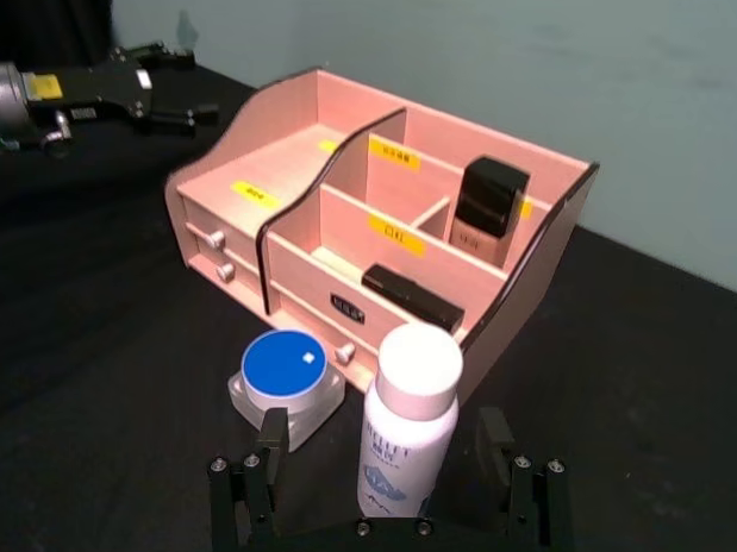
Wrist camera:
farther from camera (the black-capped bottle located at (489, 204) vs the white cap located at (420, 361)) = The black-capped bottle.
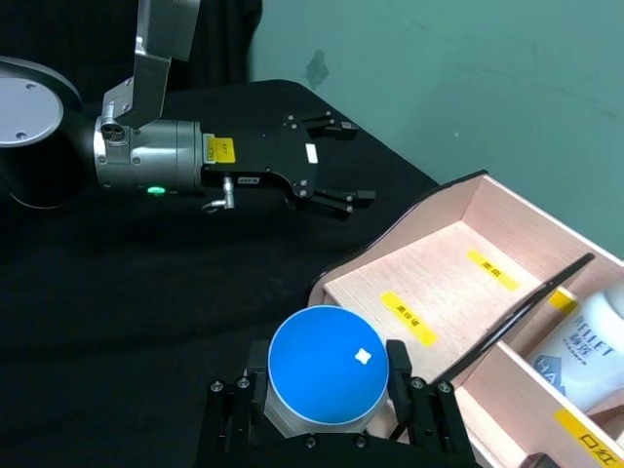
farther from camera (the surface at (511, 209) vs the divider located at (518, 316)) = The surface at (511, 209).
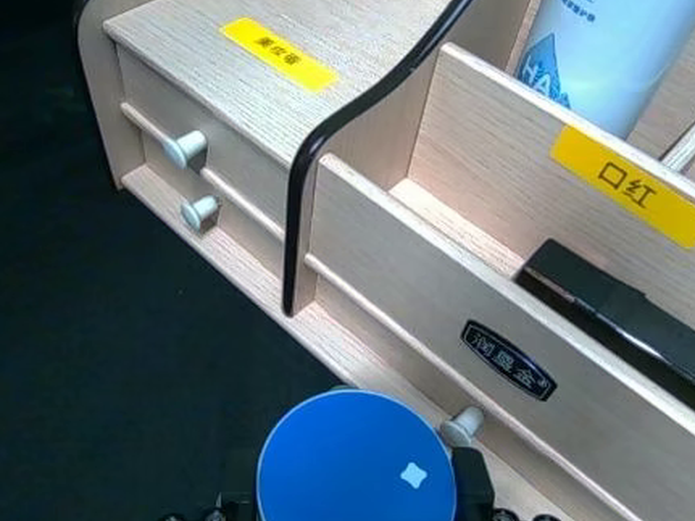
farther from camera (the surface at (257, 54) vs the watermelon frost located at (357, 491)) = The surface at (257, 54).
